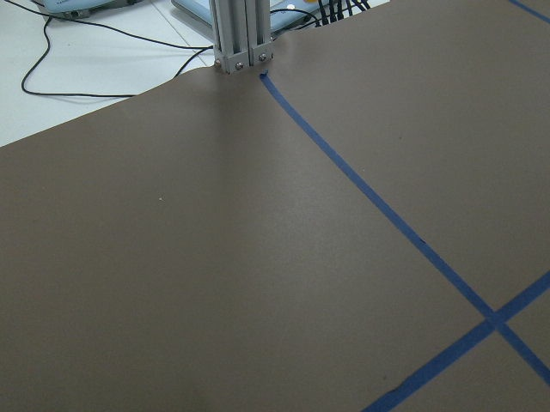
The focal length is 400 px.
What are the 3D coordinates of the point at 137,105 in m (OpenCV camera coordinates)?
(-0.156, -0.117, 0.454)

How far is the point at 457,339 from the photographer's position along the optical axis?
301 mm

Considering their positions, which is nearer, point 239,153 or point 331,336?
point 331,336

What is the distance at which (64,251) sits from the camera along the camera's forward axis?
0.348 metres

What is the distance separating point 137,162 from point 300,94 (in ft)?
0.645

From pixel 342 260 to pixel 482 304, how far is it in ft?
0.375

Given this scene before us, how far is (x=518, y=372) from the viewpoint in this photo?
0.941 ft

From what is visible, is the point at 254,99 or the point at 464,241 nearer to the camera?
the point at 464,241

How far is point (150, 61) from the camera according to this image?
25.79 inches

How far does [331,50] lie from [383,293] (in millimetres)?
329

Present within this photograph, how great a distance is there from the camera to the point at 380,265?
13.27 inches

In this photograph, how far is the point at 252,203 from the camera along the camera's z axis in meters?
0.375

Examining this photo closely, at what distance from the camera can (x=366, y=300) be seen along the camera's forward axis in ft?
1.048

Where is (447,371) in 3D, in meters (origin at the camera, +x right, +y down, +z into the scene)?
(0.125, 0.119, 0.288)

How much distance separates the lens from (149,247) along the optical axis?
349 mm

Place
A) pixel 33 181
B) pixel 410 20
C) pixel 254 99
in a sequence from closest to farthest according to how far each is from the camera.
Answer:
1. pixel 33 181
2. pixel 254 99
3. pixel 410 20

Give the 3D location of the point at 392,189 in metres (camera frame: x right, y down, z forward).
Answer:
(0.112, -0.018, 0.382)

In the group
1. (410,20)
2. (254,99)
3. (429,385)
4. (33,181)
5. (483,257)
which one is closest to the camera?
(429,385)

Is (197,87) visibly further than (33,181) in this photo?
Yes

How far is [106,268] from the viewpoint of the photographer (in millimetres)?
339

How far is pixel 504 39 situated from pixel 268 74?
1.038 ft

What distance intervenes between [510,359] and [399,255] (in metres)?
0.110

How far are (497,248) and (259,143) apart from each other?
0.244m
